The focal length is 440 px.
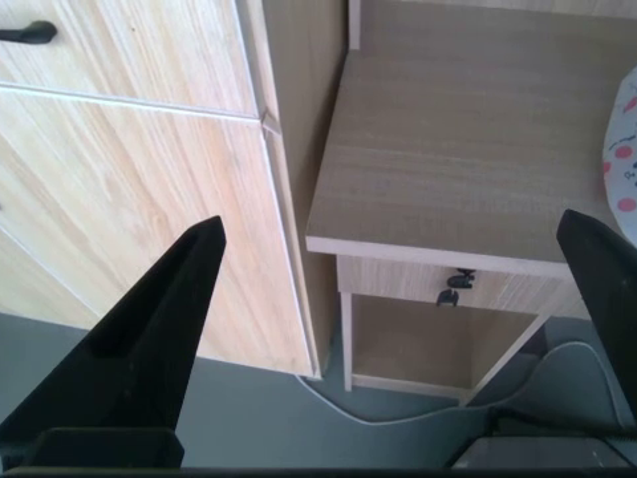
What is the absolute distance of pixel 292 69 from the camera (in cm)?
42.2

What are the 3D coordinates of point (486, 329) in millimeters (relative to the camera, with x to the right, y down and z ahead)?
(332, 181, 855)

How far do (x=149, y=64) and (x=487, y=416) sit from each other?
1.005 meters

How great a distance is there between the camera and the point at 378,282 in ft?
1.740

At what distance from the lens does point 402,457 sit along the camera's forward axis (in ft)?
3.208

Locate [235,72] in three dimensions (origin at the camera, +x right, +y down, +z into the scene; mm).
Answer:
(-66, -131, 356)

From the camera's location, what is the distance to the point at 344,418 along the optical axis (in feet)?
3.377

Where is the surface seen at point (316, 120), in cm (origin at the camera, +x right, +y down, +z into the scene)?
(-0.3, -14.4, 54.0)

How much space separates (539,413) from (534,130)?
2.486ft

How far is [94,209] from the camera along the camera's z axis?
22.93 inches

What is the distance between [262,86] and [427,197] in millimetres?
210

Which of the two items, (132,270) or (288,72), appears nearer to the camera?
(288,72)

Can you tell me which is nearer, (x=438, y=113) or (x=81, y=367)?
(x=81, y=367)

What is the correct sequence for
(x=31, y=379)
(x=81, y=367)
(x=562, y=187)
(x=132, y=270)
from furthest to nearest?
(x=31, y=379)
(x=132, y=270)
(x=562, y=187)
(x=81, y=367)

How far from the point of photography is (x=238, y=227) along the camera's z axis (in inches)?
21.42

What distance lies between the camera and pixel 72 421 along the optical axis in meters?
0.073

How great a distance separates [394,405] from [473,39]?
0.800 m

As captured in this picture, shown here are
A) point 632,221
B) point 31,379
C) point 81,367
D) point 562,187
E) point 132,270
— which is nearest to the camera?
point 81,367

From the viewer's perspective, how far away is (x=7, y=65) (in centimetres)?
40.6

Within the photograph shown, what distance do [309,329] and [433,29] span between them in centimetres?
53.2

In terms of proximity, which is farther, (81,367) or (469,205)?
(469,205)

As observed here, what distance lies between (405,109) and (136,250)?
0.425 m

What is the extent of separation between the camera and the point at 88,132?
456mm
